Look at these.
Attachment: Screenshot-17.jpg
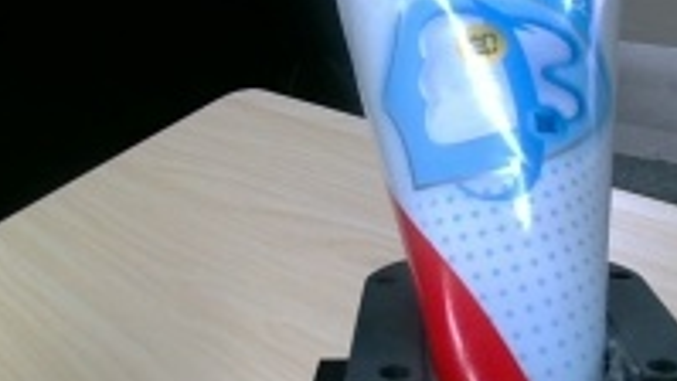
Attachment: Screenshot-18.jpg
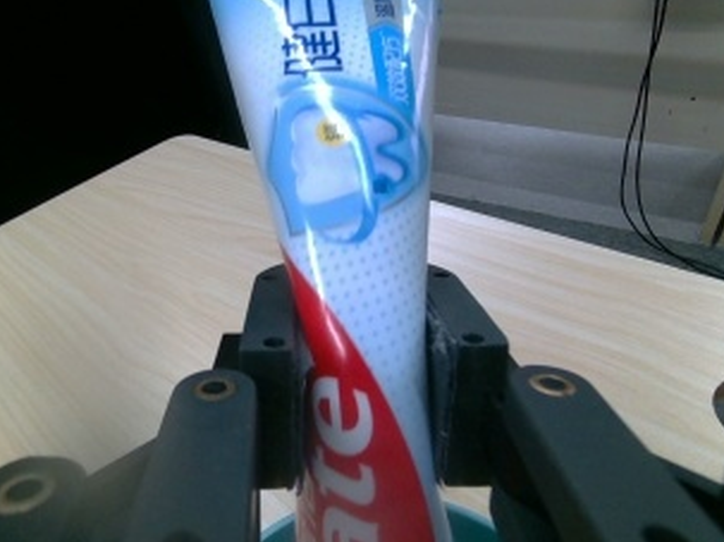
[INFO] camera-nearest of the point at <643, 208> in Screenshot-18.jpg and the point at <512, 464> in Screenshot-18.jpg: The point at <512, 464> in Screenshot-18.jpg
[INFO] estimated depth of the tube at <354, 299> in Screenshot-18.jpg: 3.3 in
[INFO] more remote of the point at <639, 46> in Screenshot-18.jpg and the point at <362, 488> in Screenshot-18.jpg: The point at <639, 46> in Screenshot-18.jpg
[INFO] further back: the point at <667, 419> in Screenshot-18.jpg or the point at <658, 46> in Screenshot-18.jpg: The point at <658, 46> in Screenshot-18.jpg
